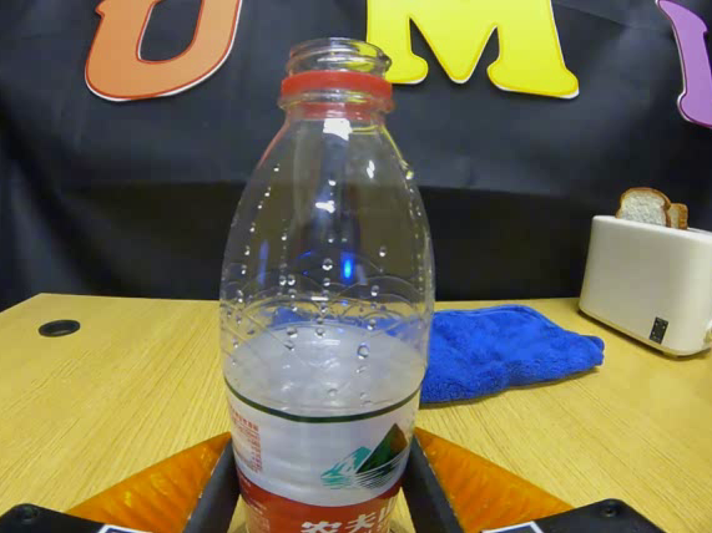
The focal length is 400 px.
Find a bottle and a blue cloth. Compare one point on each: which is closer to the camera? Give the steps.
Bottle: pixel (327, 279), depth: about 9.1 cm
Blue cloth: pixel (499, 348), depth: about 30.3 cm
Depths: 9.1 < 30.3
Answer: bottle
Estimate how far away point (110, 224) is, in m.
0.529
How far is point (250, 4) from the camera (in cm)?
45.0
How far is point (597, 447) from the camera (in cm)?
19.2
